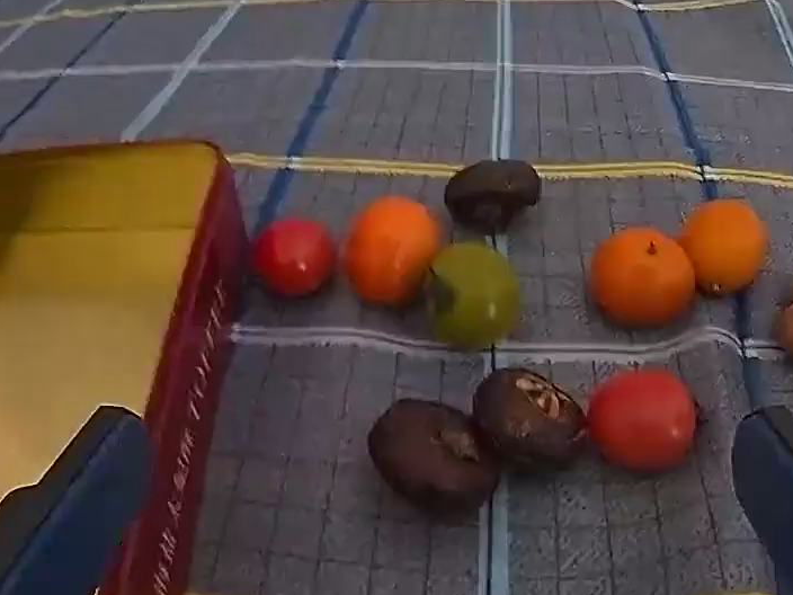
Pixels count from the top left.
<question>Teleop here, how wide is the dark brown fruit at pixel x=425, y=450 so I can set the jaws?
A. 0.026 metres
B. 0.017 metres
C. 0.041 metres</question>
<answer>C</answer>
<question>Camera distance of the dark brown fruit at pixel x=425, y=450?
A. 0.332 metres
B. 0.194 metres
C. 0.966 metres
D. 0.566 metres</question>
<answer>B</answer>
